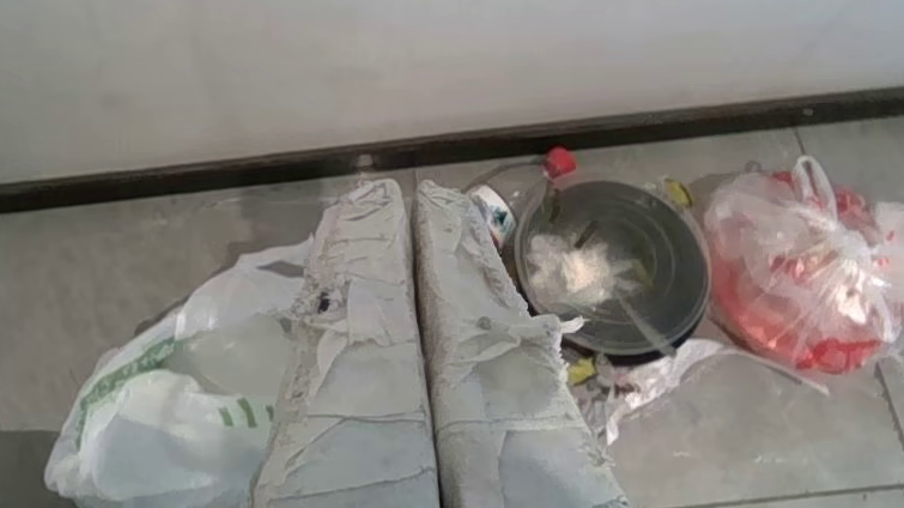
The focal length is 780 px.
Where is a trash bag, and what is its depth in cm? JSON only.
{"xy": [844, 286], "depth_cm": 66.5}
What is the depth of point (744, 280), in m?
0.685
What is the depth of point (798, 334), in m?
0.682
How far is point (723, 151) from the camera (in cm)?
81.4
